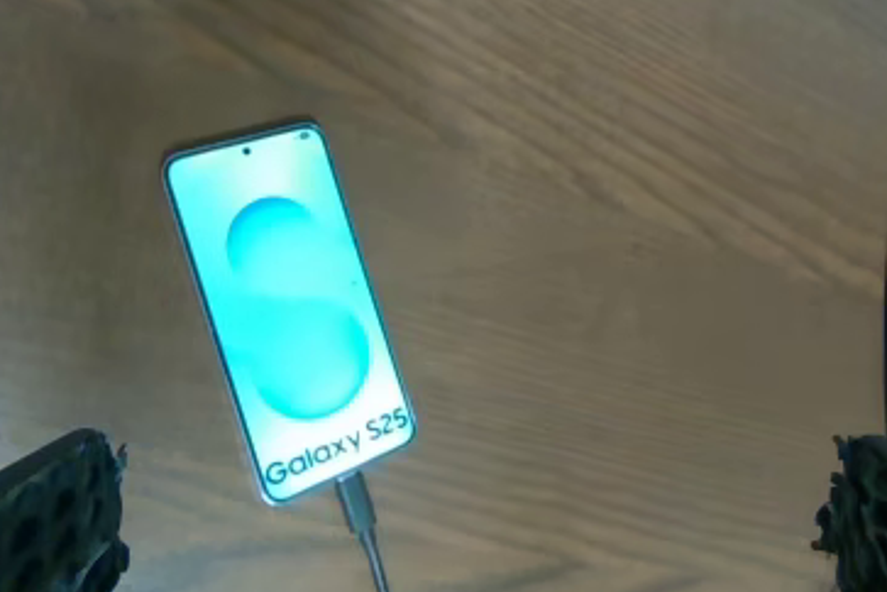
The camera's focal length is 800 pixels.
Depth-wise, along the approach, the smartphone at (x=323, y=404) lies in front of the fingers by 0.19 metres.
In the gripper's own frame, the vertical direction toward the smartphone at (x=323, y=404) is down.
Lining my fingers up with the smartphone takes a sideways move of 0.06 metres to the left.
